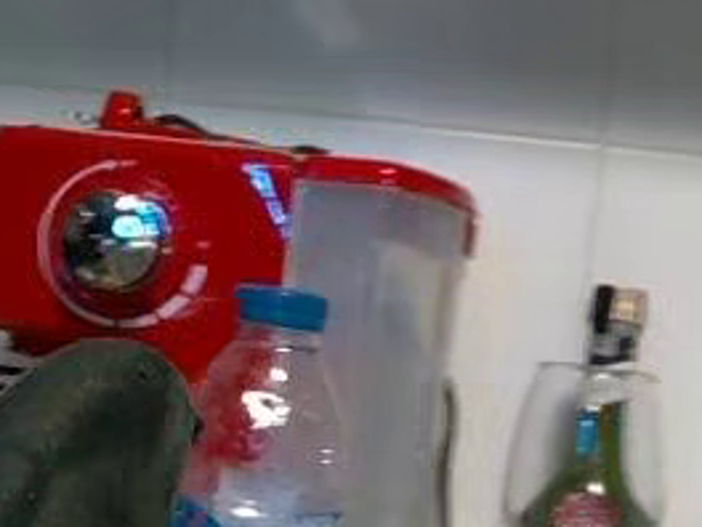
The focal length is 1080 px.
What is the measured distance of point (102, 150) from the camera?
487mm

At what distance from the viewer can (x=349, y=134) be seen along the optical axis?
0.708 meters

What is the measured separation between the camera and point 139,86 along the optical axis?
72.3 centimetres

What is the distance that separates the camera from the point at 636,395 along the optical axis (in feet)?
1.818

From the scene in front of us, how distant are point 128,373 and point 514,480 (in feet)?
1.532

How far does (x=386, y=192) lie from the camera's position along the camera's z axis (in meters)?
0.482

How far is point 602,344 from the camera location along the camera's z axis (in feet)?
1.973

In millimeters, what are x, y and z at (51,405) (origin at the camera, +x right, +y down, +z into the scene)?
(-22, 11, 80)

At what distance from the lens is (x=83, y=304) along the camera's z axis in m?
0.480

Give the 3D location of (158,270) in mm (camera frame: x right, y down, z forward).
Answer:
(-85, 3, 475)

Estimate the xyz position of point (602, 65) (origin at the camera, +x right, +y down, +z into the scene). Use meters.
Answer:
(0.163, -0.129, 0.698)

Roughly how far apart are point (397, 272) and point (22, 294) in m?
0.168

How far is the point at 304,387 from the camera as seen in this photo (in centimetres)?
35.0

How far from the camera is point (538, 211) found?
0.692 metres
